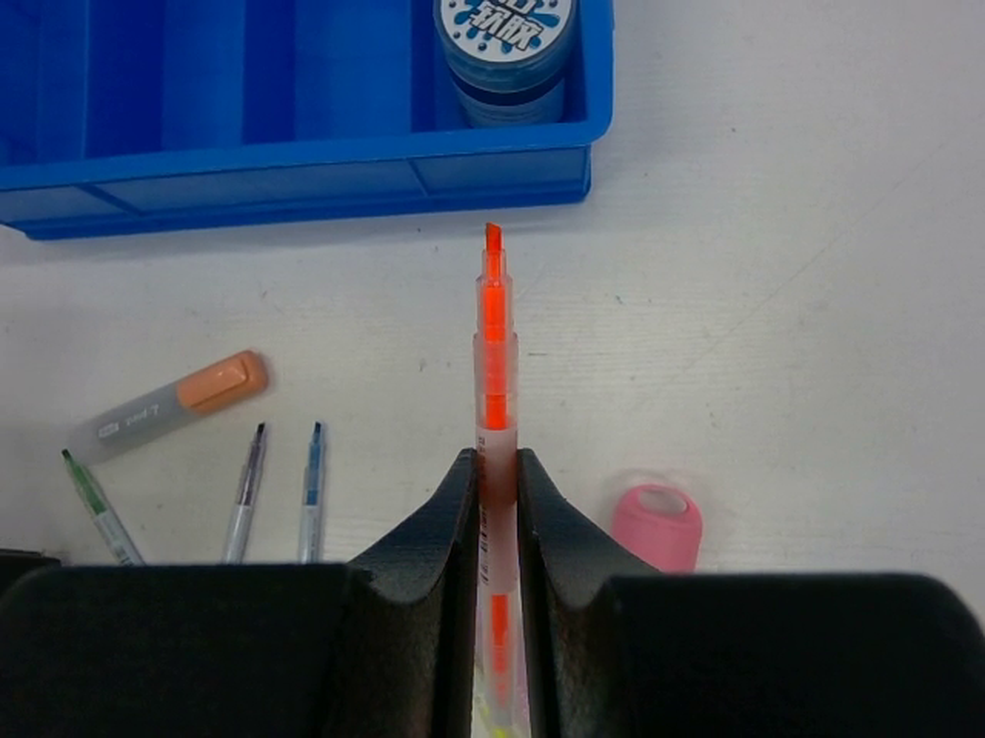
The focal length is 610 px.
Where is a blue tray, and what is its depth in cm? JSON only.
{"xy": [156, 114], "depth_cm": 34.8}
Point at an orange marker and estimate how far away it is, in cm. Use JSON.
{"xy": [237, 377], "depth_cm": 32.4}
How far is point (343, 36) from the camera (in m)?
0.347
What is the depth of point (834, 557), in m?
0.303
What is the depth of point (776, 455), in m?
0.310
